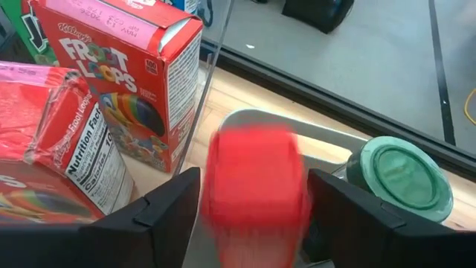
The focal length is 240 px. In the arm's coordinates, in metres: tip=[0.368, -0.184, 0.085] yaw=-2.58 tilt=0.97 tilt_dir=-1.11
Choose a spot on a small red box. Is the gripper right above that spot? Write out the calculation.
Small red box: pixel (256, 179)
Spot straight below the gripper: (259, 176)
Error right in the picture ≈ -0.002 m
Error up in the picture ≈ -0.003 m
Picture right, in the arm's axes = (cos(yaw), sin(yaw)) = (cos(-2.58), sin(-2.58)) = (-0.846, -0.533)
Picture up, in the arm's axes = (-sin(yaw), cos(yaw)) = (0.533, -0.846)
Move = error right * picture right + error up * picture up = -0.002 * (-0.846, -0.533) + (-0.003) * (0.533, -0.846) = (0.000, 0.004) m
Target = tip + move = (0.368, -0.184) + (0.000, 0.004) = (0.368, -0.180) m
Length of the move = sqrt(0.000^2 + 0.004^2) = 0.004 m
Lined up (within 0.02 m)? 0.004 < 0.02, so yes
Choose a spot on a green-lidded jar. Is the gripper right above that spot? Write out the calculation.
Green-lidded jar: pixel (401, 175)
Spot straight below the gripper: (259, 176)
Error right in the picture ≈ 0.070 m
Error up in the picture ≈ 0.004 m
Picture right, in the arm's axes = (cos(yaw), sin(yaw)) = (cos(-2.58), sin(-2.58)) = (-0.846, -0.533)
Picture up, in the arm's axes = (-sin(yaw), cos(yaw)) = (0.533, -0.846)
Move = error right * picture right + error up * picture up = 0.070 * (-0.846, -0.533) + 0.004 * (0.533, -0.846) = (-0.057, -0.041) m
Target = tip + move = (0.368, -0.184) + (-0.057, -0.041) = (0.311, -0.225) m
Length of the move = sqrt((-0.057)^2 + (-0.041)^2) = 0.070 m
Lined up (within 0.02 m)? 0.070 >= 0.02, so no
